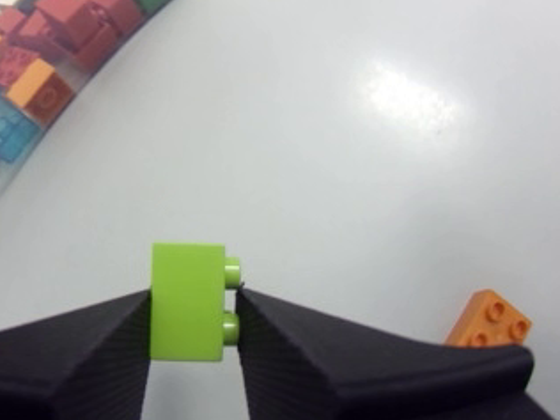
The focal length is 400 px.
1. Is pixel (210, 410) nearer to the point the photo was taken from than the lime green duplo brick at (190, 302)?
No.
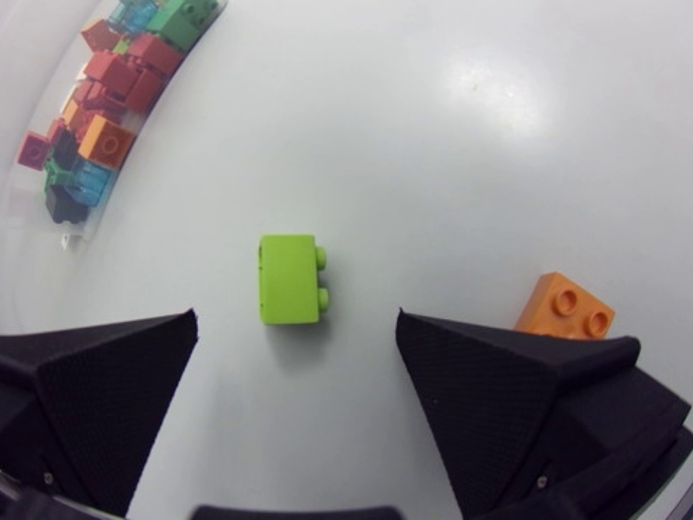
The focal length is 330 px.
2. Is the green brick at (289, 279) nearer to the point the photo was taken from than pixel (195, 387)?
Yes.
